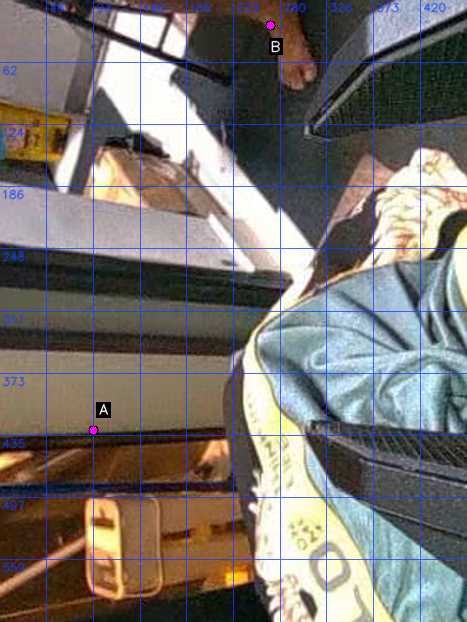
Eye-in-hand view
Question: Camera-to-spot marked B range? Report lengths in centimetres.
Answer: 127.8 cm.

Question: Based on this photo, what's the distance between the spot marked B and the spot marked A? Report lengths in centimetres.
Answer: 81.6 cm.

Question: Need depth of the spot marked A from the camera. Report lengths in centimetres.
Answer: 110.2 cm.

